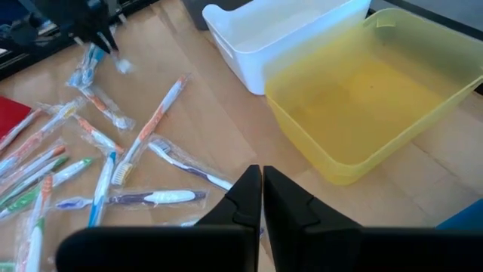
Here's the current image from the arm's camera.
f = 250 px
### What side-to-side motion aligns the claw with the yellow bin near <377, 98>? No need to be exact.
6 in right

